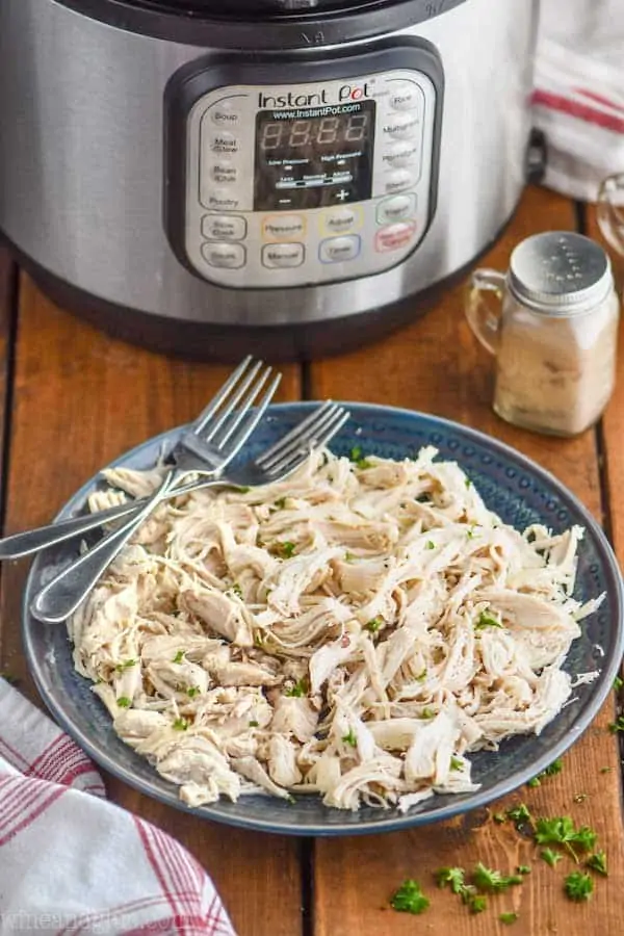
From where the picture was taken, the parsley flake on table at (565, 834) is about 98.9 cm away.
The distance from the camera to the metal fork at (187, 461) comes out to 109.9 cm.
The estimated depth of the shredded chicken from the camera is 101.8 cm.
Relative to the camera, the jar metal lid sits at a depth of 111.8 cm.
